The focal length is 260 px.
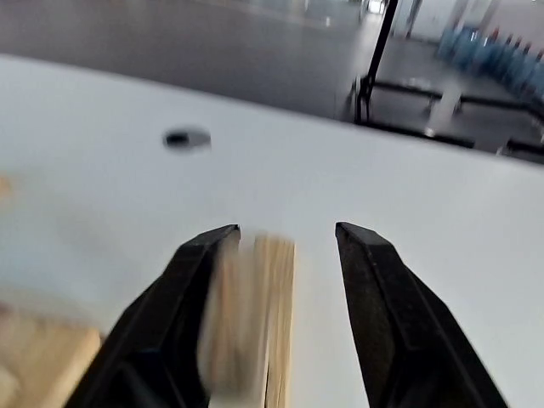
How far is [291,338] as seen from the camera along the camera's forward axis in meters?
0.189

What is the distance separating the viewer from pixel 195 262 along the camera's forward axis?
0.068m

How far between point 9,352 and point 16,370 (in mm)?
14

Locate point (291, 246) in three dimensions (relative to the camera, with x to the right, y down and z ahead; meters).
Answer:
(0.012, 0.028, 0.236)

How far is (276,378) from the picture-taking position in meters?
0.161

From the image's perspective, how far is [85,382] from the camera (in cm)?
4.7

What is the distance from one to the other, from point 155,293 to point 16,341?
0.172 metres

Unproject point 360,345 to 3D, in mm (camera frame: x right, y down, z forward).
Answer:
(24, 37, 75)

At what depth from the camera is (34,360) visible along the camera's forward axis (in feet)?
0.487

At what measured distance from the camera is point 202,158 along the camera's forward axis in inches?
12.85

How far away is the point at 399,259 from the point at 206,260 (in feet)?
0.172

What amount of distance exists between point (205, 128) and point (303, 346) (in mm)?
315

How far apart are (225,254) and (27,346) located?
0.165 meters

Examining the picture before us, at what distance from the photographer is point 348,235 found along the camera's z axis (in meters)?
0.087

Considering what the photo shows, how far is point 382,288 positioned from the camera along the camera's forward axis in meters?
0.062

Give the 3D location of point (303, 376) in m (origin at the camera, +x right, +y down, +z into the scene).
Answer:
(0.017, 0.107, 0.174)

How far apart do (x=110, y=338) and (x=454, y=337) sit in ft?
0.243

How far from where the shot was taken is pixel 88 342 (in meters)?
0.160
